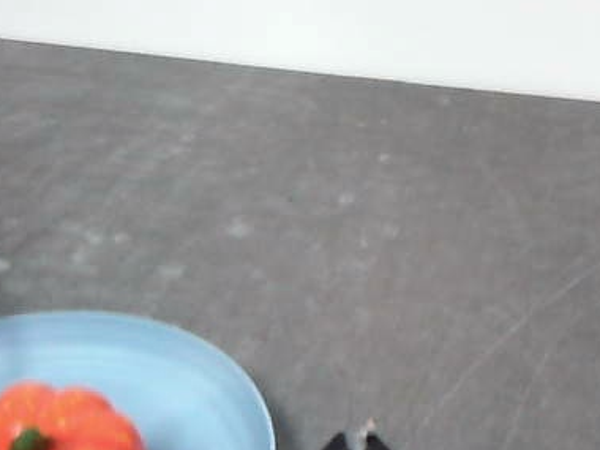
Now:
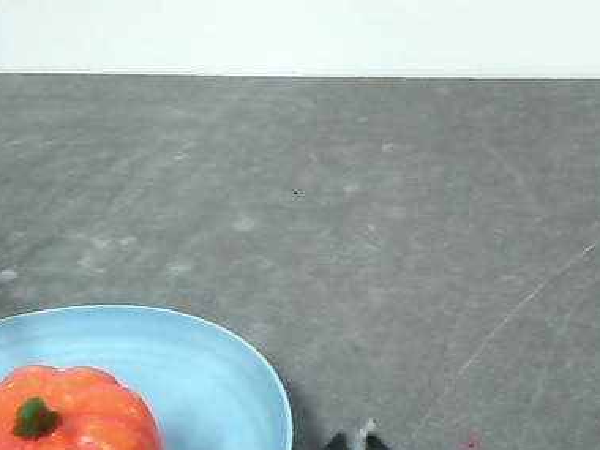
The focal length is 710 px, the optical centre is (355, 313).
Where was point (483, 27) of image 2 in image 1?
[488, 40]
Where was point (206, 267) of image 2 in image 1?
[198, 273]
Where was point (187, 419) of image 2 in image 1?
[172, 434]
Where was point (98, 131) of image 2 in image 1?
[96, 114]
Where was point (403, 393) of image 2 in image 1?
[383, 423]
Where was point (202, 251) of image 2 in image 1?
[195, 256]
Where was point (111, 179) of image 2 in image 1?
[107, 168]
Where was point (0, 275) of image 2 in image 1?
out of view
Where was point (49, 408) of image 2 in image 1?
[44, 434]
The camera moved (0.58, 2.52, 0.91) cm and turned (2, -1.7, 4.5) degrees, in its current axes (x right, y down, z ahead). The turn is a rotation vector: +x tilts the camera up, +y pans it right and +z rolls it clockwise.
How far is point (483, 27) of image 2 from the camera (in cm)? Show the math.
Same point in image 1: (488, 40)
Lens distortion: small
With the camera's turn undone = (488, 40) rotated by (-2, 1.7, -4.5) degrees = (487, 56)
Parallax in y = 56 - 27 = 29 px
Pixels from centre = 56 - 313 = -257 px
Depth = (focal length * move down - pixels from centre * move ahead) / parallax = (710 * 2.52 - (-257) * 0.91) / 29 = (1789.2 - (-233.87)) / 29 = 2023.07 / 29 = 69.8 cm
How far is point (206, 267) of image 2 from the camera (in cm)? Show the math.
Same point in image 1: (198, 273)
Lens distortion: small
With the camera's turn undone = (198, 273) rotated by (-2, 1.7, -4.5) degrees = (218, 309)
Parallax in y = 309 - 267 = 42 px
Pixels from centre = 309 - 313 = -4 px
Depth = (focal length * move down - pixels from centre * move ahead) / parallax = (710 * 2.52 - (-4) * 0.91) / 42 = (1789.2 - (-3.64)) / 42 = 1792.84 / 42 = 42.7 cm
